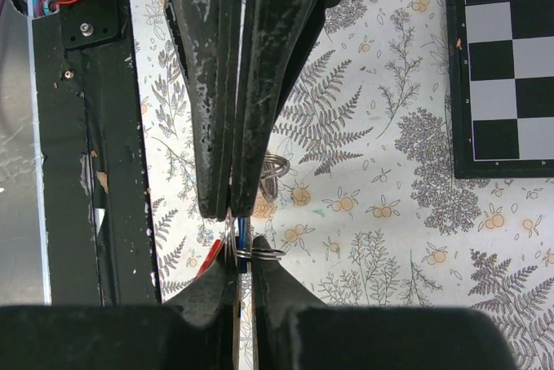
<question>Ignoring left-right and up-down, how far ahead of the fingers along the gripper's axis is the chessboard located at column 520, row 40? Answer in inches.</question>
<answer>8.7 inches</answer>
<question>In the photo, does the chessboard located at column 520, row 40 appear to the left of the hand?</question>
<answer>no</answer>
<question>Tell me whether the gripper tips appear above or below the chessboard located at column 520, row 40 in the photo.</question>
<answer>below</answer>
